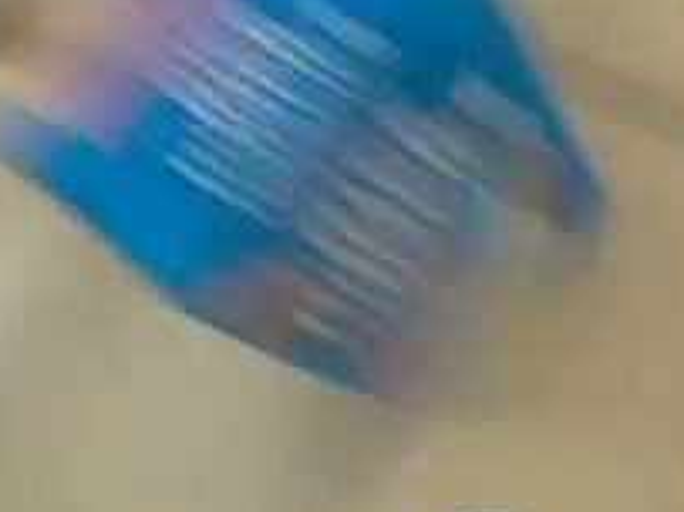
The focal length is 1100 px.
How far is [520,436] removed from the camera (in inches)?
10.50

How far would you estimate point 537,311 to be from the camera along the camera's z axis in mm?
273

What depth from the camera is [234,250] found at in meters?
0.17

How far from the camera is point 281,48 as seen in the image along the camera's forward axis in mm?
174

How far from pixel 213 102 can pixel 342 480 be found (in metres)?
0.13

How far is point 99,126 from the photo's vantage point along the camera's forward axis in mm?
178

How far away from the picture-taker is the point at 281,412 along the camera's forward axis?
290mm

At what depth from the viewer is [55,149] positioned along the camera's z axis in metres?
0.18

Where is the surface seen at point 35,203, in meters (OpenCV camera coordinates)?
(-0.129, -0.021, 0.505)

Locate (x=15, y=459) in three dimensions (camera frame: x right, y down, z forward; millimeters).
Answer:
(-87, 56, 311)

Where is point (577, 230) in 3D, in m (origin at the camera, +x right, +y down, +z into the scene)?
(0.059, -0.006, 0.267)

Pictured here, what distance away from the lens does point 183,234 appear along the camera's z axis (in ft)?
0.56

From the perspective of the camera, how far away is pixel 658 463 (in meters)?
0.25

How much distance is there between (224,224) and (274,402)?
128mm
